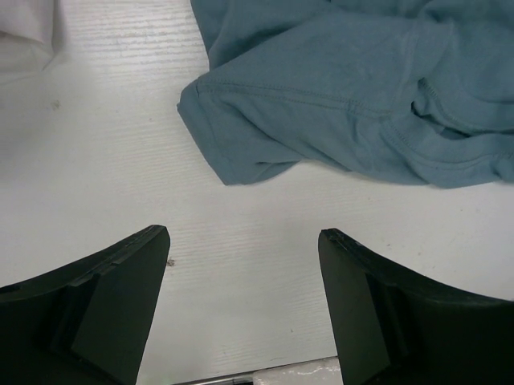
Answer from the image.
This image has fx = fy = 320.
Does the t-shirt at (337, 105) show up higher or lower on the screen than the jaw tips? higher
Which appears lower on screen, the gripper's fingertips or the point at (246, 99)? the gripper's fingertips
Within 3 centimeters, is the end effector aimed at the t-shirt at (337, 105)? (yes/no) no
